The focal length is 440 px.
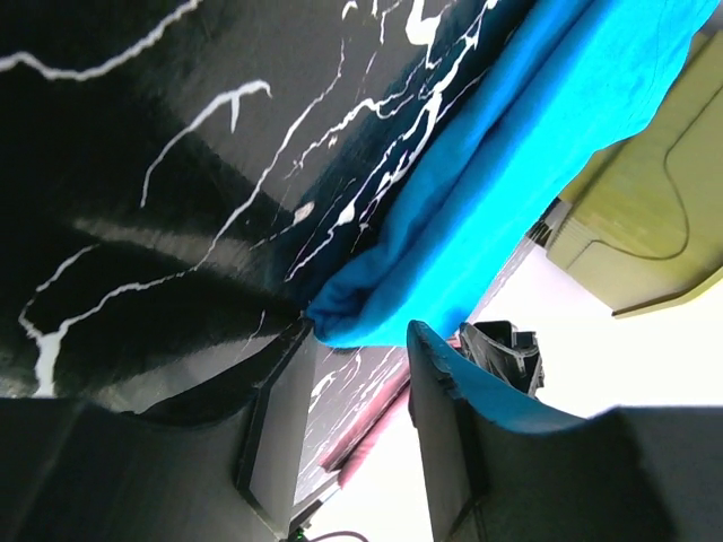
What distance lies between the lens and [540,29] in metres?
0.12

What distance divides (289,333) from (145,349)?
0.142ft

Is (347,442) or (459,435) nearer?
(459,435)

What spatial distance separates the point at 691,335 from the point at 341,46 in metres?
0.85

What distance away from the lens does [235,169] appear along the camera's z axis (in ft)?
0.26

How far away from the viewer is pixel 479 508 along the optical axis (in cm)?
6.7

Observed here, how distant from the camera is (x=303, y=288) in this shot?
13.4 centimetres

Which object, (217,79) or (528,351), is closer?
(217,79)

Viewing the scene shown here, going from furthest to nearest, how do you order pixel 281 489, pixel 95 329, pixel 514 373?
1. pixel 514 373
2. pixel 281 489
3. pixel 95 329

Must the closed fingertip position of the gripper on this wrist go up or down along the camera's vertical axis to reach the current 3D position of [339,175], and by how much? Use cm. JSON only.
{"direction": "up", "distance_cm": 4.4}

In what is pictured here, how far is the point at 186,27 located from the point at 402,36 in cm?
5.1

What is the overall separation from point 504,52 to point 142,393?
135mm

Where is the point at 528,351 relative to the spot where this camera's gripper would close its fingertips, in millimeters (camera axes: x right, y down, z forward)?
(140, 45, 218)

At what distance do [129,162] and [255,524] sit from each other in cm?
7.1

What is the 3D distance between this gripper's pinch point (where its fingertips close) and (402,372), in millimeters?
309

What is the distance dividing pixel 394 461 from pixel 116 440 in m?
0.85

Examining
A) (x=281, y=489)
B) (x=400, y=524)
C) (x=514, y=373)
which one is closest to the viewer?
(x=281, y=489)

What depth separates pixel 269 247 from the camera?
0.344 ft

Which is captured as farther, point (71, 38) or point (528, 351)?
point (528, 351)

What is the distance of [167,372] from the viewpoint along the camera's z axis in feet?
0.34

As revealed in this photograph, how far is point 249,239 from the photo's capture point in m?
0.10

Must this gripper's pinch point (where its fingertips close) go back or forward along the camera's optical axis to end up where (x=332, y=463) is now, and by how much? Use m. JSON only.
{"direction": "forward", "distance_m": 0.337}

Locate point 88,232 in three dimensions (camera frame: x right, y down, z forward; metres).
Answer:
(-0.040, -0.006, 0.064)

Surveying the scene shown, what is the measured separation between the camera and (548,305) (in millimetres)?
784

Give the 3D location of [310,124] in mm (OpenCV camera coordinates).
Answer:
(-11, -30, 87)

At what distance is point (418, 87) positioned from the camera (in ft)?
0.36

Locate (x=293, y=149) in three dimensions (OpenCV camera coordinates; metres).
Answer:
(-0.014, -0.025, 0.088)
